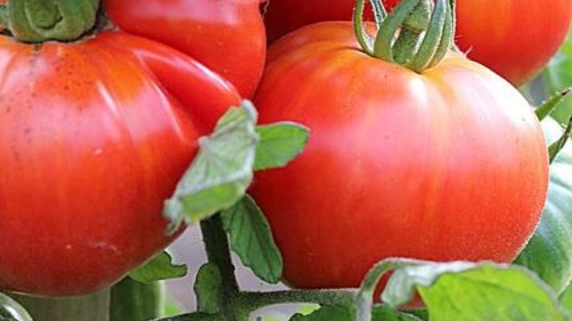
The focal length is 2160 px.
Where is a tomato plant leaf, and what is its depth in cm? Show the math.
Position in the image: (476, 300)
Endpoints: (387, 284), (563, 315)
Apparent size = sqrt((563 - 387)**2 + (315 - 284)**2) = 179 px
Actual size ~ 4.1 cm
Depth = focal length * actual size / apparent size = 2160 * 4.1 / 179 = 49.5 cm
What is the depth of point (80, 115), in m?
0.50
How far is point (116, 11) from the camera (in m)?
0.53
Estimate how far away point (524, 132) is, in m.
0.54
